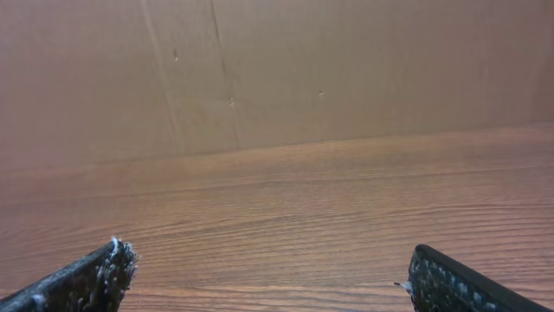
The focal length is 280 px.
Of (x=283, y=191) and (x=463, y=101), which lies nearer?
(x=283, y=191)

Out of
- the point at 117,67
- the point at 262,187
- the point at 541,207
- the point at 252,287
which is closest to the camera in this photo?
the point at 252,287

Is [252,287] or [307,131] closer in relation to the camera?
[252,287]

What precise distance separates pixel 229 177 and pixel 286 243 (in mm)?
220

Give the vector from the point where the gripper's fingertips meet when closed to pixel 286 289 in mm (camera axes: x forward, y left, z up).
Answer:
(205, -14, -109)

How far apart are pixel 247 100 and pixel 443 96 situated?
0.41 metres

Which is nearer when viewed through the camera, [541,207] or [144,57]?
[541,207]

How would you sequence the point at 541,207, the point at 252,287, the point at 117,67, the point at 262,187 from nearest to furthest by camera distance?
the point at 252,287 < the point at 541,207 < the point at 262,187 < the point at 117,67

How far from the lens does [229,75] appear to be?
0.59 m

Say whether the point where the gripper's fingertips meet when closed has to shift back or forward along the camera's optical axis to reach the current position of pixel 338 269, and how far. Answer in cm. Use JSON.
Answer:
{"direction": "forward", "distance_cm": 21.8}

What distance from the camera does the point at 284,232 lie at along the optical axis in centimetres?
38.0

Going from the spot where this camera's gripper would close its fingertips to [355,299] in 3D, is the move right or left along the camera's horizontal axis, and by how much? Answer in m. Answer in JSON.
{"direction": "right", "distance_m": 0.081}

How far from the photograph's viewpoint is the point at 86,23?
0.58 metres

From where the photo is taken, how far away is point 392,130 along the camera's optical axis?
0.61 metres

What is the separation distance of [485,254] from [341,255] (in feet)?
0.50

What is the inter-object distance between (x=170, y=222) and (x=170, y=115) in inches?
11.54

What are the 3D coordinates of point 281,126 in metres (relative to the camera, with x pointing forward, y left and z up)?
(0.628, -0.016, 0.064)

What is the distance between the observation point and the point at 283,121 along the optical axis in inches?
24.57

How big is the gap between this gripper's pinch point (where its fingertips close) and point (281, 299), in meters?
0.23

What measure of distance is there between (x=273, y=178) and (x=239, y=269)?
8.32 inches

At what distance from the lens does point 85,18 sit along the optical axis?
0.57 meters

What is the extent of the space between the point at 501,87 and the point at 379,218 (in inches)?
16.19

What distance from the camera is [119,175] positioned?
628mm

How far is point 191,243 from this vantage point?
0.39 metres

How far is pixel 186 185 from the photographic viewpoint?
1.783 feet

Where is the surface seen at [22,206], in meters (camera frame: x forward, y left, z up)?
(0.560, 0.509, -0.104)

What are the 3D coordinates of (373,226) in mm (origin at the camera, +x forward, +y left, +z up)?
(366, -129, -93)
